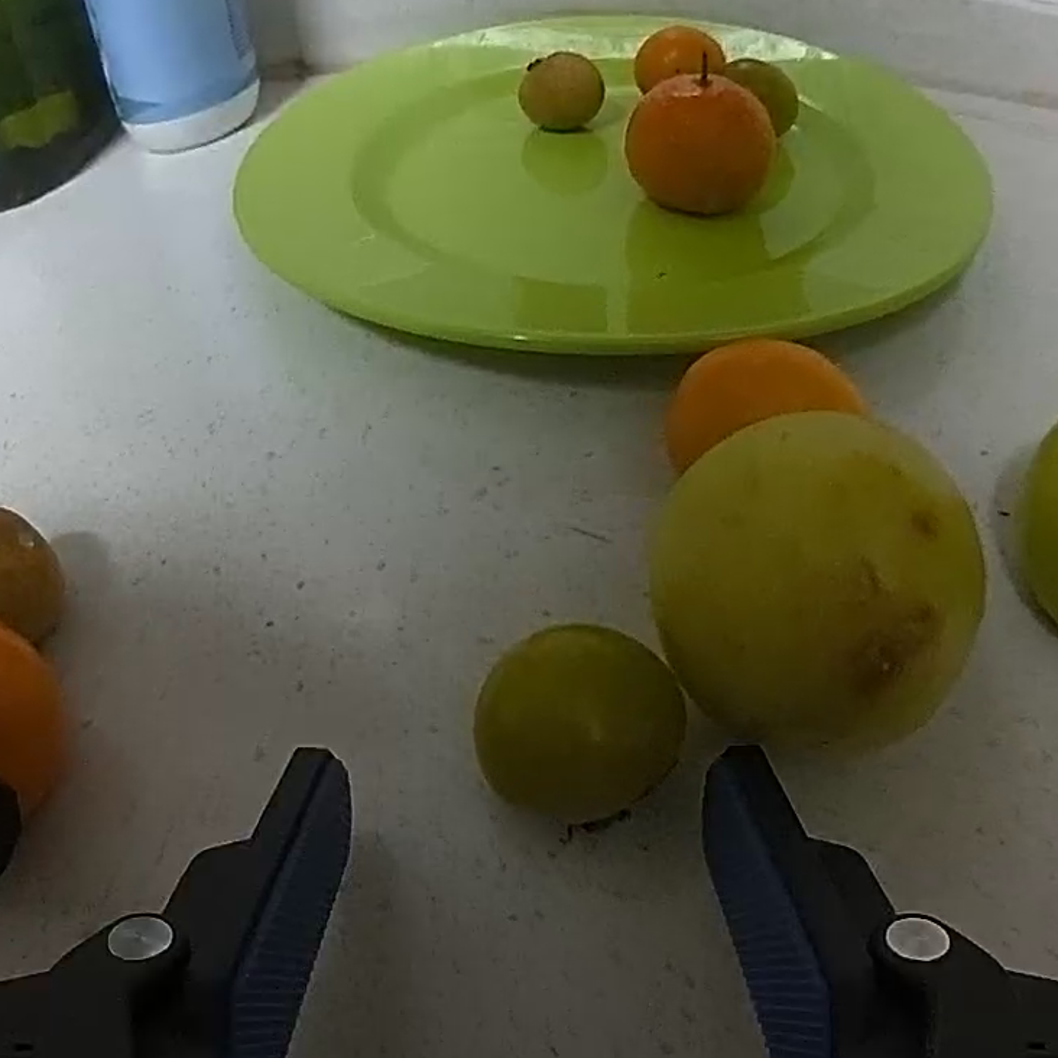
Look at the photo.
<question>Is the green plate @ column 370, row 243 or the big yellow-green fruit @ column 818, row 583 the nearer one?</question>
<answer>The big yellow-green fruit</answer>
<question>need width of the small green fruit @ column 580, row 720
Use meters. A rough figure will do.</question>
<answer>0.03 meters</answer>
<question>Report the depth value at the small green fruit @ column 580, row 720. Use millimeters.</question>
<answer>115 millimeters</answer>
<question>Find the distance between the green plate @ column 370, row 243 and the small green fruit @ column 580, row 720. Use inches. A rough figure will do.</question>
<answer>6 inches</answer>
